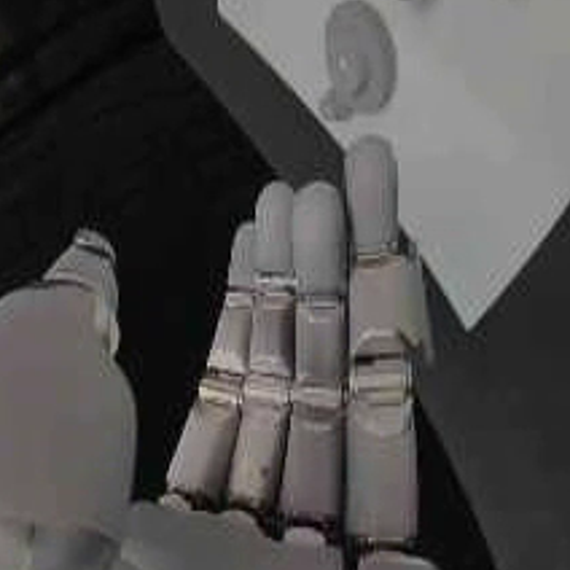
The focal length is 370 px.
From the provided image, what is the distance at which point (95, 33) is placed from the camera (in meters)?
1.055

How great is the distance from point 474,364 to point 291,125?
0.822 ft

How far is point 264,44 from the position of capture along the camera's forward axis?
0.341 m

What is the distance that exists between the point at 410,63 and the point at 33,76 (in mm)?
1343

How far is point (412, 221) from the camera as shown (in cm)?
26.7

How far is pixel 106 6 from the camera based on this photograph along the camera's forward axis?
101.4cm

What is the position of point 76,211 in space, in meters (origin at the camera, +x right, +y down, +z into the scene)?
(-0.575, -0.176, 0.910)

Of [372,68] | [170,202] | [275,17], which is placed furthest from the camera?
[170,202]

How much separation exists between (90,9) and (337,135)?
1.150 m

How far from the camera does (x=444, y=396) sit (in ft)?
1.008

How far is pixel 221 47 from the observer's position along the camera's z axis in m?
0.439

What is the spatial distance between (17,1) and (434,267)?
128.6cm

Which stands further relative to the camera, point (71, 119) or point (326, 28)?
point (71, 119)

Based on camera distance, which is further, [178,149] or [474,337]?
[178,149]

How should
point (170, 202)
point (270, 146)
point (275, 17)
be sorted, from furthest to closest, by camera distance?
point (170, 202)
point (270, 146)
point (275, 17)

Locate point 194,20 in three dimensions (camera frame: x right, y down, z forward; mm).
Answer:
(-107, -303, 465)

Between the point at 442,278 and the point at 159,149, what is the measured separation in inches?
35.05

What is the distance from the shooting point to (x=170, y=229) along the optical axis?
846 mm

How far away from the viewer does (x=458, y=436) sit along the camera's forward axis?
0.993 feet

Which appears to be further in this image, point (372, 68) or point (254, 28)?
point (254, 28)

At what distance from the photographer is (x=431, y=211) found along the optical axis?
245mm

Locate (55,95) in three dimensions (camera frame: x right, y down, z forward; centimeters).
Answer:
(-81.4, -59.5, 111.5)

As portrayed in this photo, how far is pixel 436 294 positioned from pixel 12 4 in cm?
129.9
